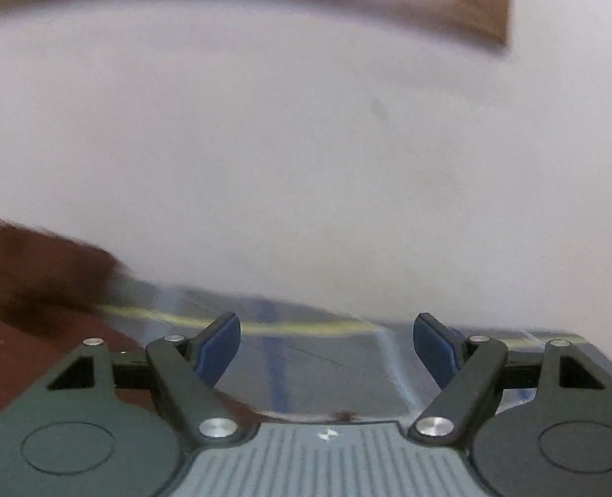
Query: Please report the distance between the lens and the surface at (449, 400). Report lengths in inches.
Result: 2.5 inches.
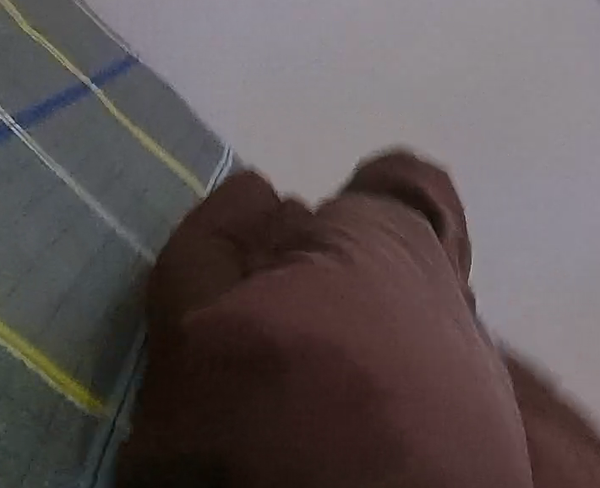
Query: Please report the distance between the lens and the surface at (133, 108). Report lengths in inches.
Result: 14.9 inches.
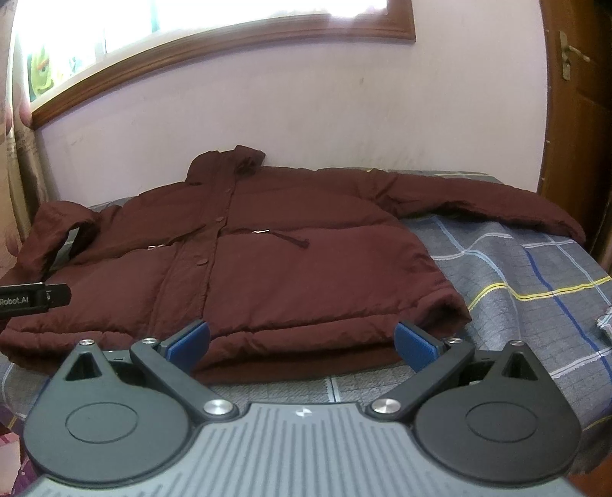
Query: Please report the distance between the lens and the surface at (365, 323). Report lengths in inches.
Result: 9.3 inches.
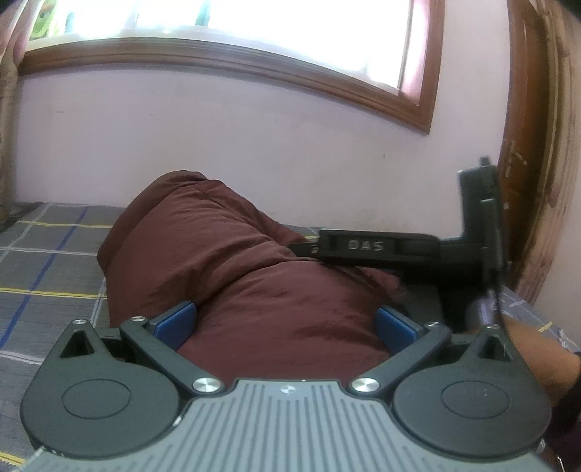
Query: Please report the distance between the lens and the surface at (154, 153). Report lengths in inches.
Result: 18.2 inches.
